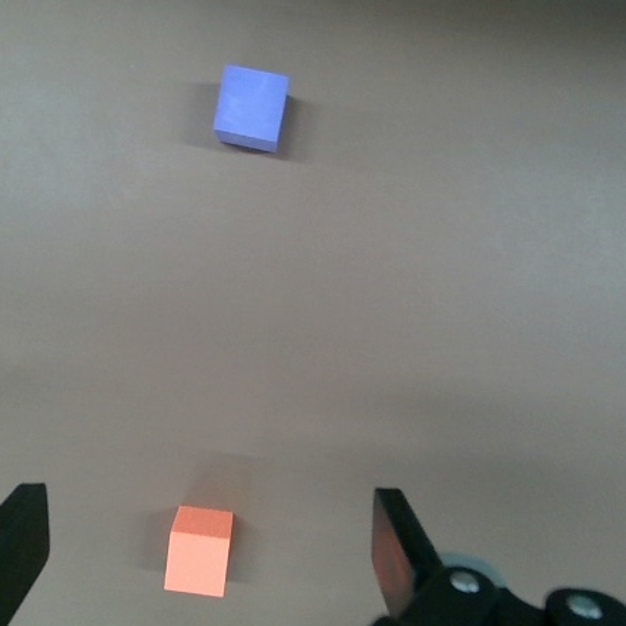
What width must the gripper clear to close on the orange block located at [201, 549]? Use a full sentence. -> Measured across, the orange block located at [201, 549] comes to 60 millimetres.
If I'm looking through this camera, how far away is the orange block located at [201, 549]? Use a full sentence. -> The camera is separated from the orange block located at [201, 549] by 552 millimetres.
